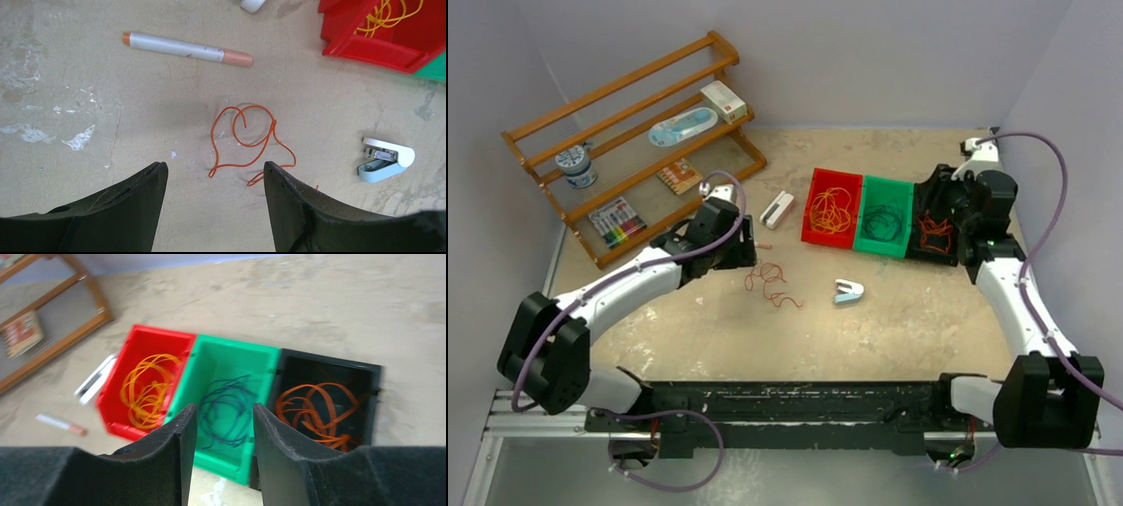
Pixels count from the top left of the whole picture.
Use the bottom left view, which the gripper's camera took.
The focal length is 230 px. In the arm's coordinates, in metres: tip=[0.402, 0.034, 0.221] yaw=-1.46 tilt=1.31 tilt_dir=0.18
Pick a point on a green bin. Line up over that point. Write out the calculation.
Green bin: at (231, 354)
Spot straight below the gripper: (260, 447)
Offset right in the image ≈ -0.028 m
Offset up in the image ≈ 0.127 m
Image right, in the arm's axes = (cos(yaw), sin(yaw)) = (cos(-1.46), sin(-1.46)) = (0.111, -0.994)
Image up, in the arm's axes = (-sin(yaw), cos(yaw)) = (0.994, 0.111)
Move = offset right × image right + offset up × image up = -0.028 × (0.111, -0.994) + 0.127 × (0.994, 0.111) = (0.123, 0.042) m
New position = tip + move = (0.402, 0.034) + (0.123, 0.042) = (0.525, 0.076) m
Distance to move = √(0.123² + 0.042²) = 0.130 m
Lined up before moving (within 0.02 m)? 0.130 ≥ 0.02, so no
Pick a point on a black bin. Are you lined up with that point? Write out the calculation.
Black bin: at (325, 361)
Spot straight below the gripper: (260, 447)
Offset right in the image ≈ 0.093 m
Offset up in the image ≈ 0.088 m
Image right, in the arm's axes = (cos(yaw), sin(yaw)) = (cos(-1.46), sin(-1.46)) = (0.111, -0.994)
Image up, in the arm's axes = (-sin(yaw), cos(yaw)) = (0.994, 0.111)
Move = offset right × image right + offset up × image up = 0.093 × (0.111, -0.994) + 0.088 × (0.994, 0.111) = (0.098, -0.083) m
New position = tip + move = (0.402, 0.034) + (0.098, -0.083) = (0.500, -0.049) m
Distance to move = √(0.098² + (-0.083)²) = 0.128 m
Lined up (within 0.02 m)? 0.128 ≥ 0.02, so no
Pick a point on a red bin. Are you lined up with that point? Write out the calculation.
Red bin: at (153, 335)
Spot straight below the gripper: (260, 447)
Offset right in the image ≈ -0.150 m
Offset up in the image ≈ 0.167 m
Image right, in the arm's axes = (cos(yaw), sin(yaw)) = (cos(-1.46), sin(-1.46)) = (0.111, -0.994)
Image up, in the arm's axes = (-sin(yaw), cos(yaw)) = (0.994, 0.111)
Move = offset right × image right + offset up × image up = -0.150 × (0.111, -0.994) + 0.167 × (0.994, 0.111) = (0.149, 0.168) m
New position = tip + move = (0.402, 0.034) + (0.149, 0.168) = (0.551, 0.202) m
Distance to move = √(0.149² + 0.168²) = 0.225 m
Lined up (within 0.02 m)? 0.225 ≥ 0.02, so no
